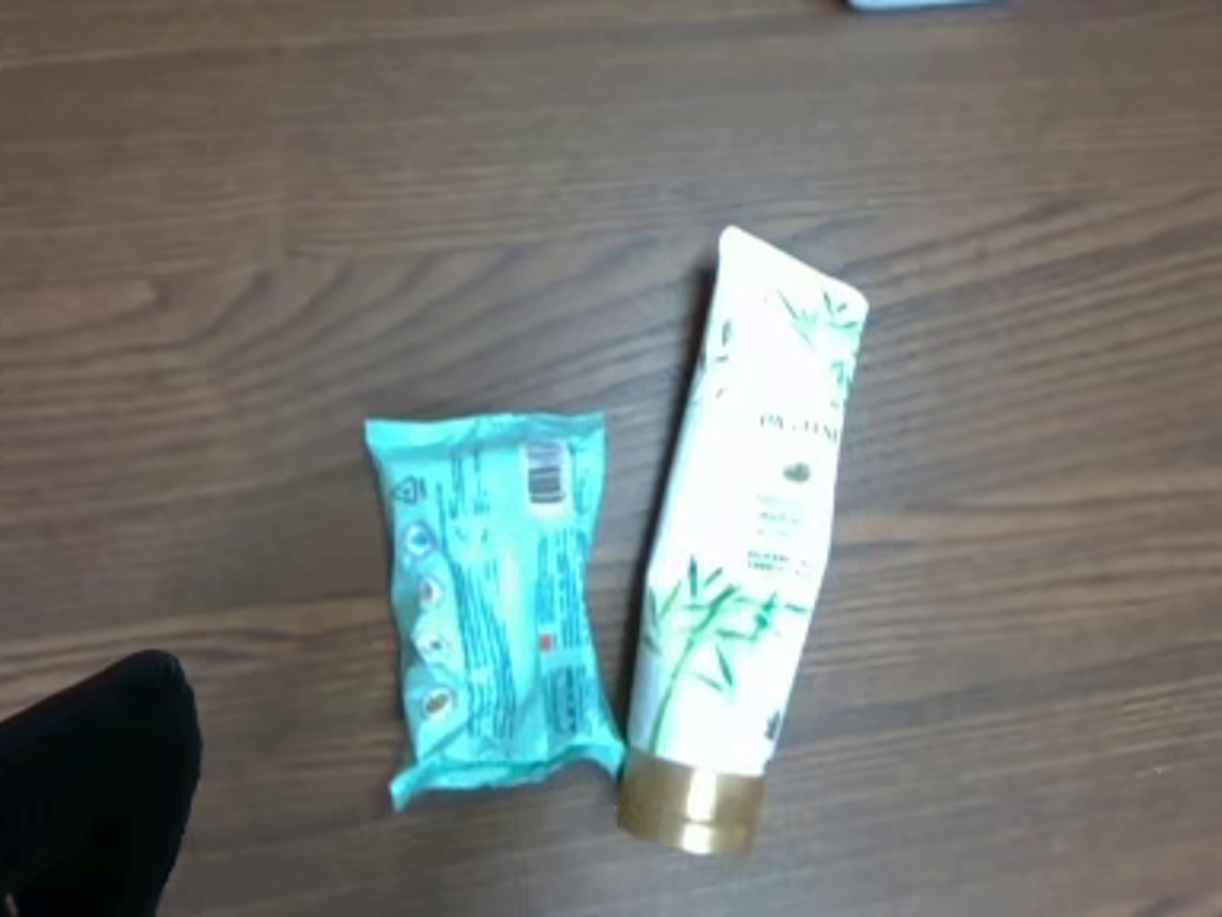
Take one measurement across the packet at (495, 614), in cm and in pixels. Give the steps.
True size ≈ 12.6 cm
Edges: (484, 418), (506, 783)
Size in pixels = sqrt((506 - 484)^2 + (783 - 418)^2) = 366 px
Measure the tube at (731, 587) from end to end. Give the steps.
True size ≈ 20.3 cm
Edges: (675, 845), (803, 267)
Size in pixels = sqrt((803 - 675)^2 + (845 - 267)^2) = 592 px
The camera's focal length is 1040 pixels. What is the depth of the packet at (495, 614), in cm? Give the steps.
Depth = focal length * true size / size in pixels = 1040 * 12.6 / 366 = 35.8 cm
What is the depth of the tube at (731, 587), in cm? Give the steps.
Depth = focal length * true size / size in pixels = 1040 * 20.3 / 592 = 35.7 cm
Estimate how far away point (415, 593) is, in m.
0.356
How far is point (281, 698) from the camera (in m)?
0.359
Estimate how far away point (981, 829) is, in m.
0.392
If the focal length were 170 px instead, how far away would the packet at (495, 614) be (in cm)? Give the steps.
Depth = focal length * true size / size in pixels = 170 * 12.6 / 366 = 5.9 cm
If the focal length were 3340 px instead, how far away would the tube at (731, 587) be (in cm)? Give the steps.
Depth = focal length * true size / size in pixels = 3340 * 20.3 / 592 = 114.5 cm
